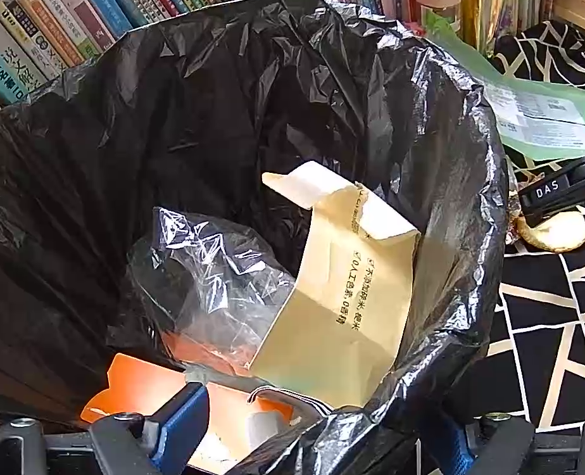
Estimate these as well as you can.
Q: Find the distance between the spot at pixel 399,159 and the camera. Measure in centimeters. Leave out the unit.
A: 23.5
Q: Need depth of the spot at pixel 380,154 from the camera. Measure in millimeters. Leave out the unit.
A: 251
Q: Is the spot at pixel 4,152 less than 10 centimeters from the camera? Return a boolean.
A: false
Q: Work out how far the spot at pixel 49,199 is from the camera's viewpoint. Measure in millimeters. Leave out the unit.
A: 258
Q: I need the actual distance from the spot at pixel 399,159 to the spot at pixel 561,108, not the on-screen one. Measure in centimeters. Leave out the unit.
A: 41.2
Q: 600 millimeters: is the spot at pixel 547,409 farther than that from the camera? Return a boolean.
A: false
